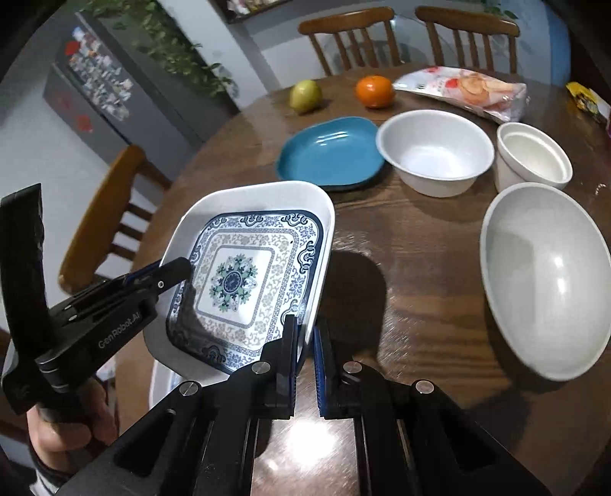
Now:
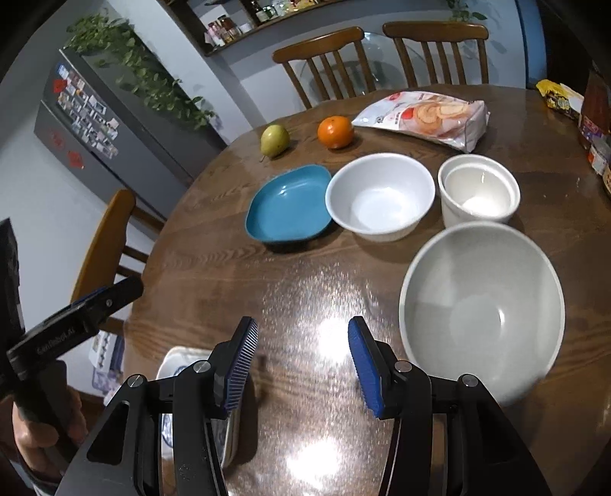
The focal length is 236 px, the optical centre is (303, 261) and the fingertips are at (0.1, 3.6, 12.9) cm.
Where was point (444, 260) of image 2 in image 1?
[517, 211]
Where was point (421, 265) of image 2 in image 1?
[497, 210]
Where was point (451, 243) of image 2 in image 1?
[523, 197]
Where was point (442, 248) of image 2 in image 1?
[515, 199]
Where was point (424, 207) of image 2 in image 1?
[482, 166]
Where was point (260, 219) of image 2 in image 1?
[291, 168]
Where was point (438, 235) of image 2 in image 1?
[507, 188]
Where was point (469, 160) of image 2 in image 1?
[523, 130]
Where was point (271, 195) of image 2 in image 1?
[304, 144]
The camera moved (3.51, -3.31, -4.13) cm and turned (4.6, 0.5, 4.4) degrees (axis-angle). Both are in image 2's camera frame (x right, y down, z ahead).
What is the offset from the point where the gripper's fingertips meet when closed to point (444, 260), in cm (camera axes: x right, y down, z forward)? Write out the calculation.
Same point in image 1: (517, 211)
Lens distortion: too large to triangulate
Depth by eye: about 16.7 cm
Right of the camera: about 11.4 cm
Down from the camera: about -0.1 cm
From the fingertips = (right, down, depth) - fingertips = (11.4, -0.1, 16.7) - (0.1, 3.6, 12.9) = (11.3, -3.7, 3.8) cm
Between the fingers? no
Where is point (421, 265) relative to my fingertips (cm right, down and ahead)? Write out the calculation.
Same point in image 1: (497, 210)
Lens distortion: too large to triangulate
Depth by eye: about 16.1 cm
Right of the camera: about 8.8 cm
Down from the camera: about 0.3 cm
From the fingertips = (right, down, depth) - fingertips = (8.8, 0.3, 16.1) - (0.1, 3.6, 12.9) = (8.7, -3.3, 3.2) cm
Between the fingers? no
